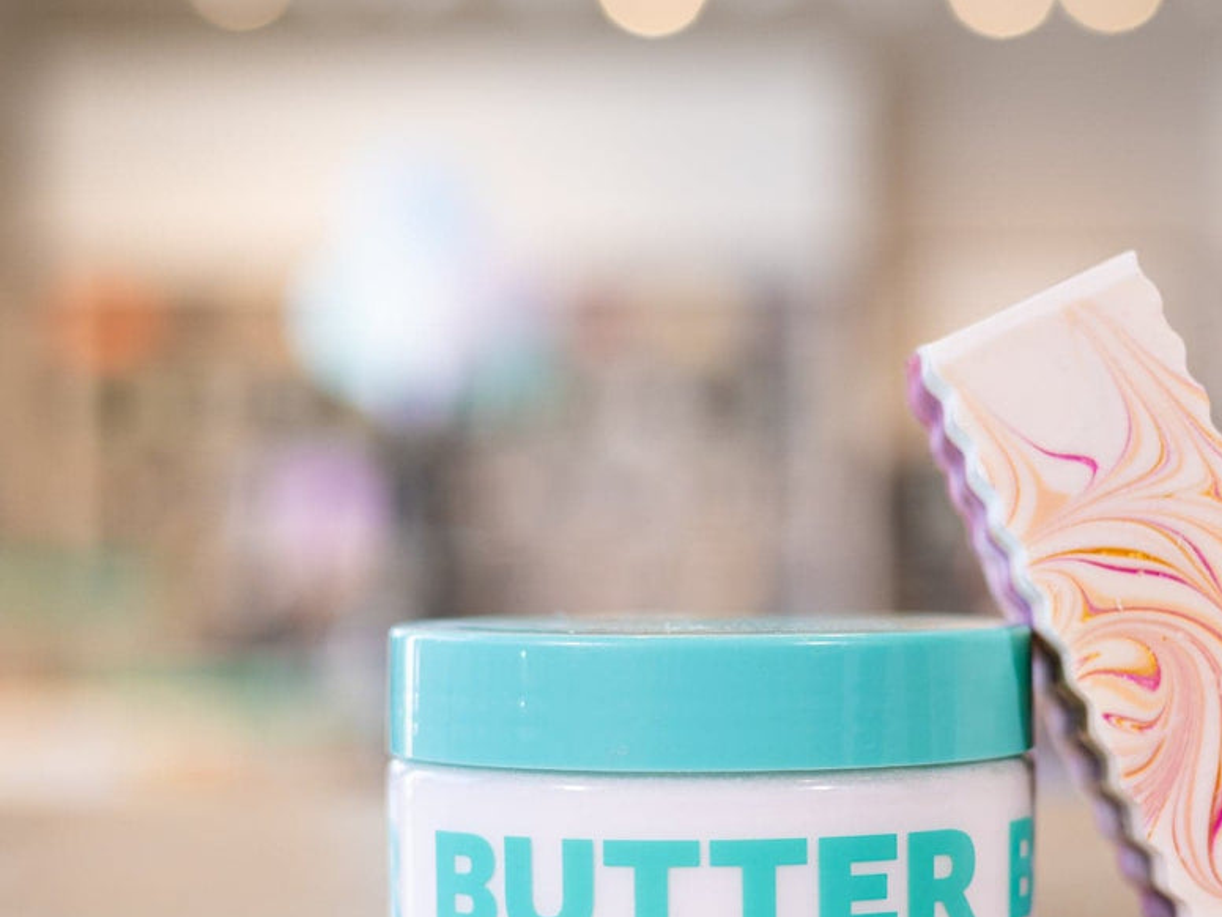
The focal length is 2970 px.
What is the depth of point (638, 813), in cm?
37.6
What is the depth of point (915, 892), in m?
0.383
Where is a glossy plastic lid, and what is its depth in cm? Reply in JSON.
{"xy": [710, 694], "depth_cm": 37.6}
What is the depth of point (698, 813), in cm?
37.5
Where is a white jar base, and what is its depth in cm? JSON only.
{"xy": [714, 881], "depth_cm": 37.5}
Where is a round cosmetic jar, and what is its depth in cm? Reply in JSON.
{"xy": [709, 805], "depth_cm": 37.6}
